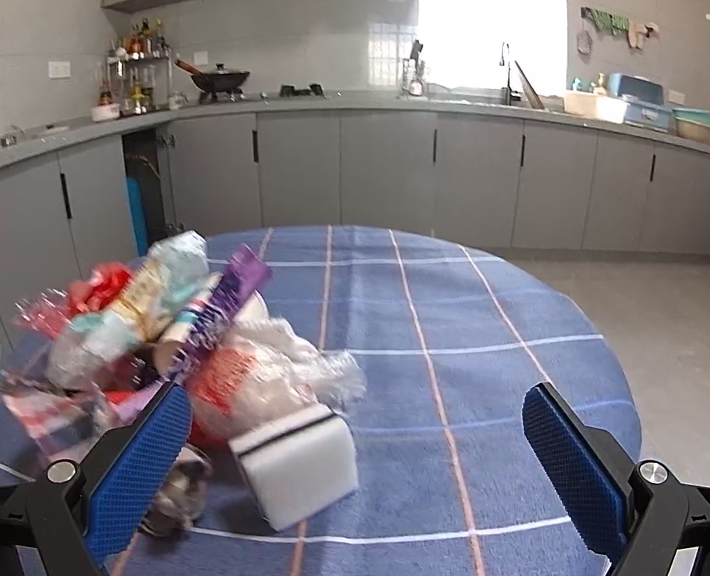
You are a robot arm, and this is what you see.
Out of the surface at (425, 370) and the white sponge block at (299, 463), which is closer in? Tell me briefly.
The white sponge block at (299, 463).

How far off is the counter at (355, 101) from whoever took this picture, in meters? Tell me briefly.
About 1.7 metres from the camera.

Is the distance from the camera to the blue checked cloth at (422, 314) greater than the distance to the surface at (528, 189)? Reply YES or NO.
NO

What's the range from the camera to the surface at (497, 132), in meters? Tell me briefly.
1.7 metres or so.

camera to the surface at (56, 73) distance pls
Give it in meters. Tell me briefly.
The depth is 1.4 metres.

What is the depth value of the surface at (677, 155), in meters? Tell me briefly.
1.8 metres.

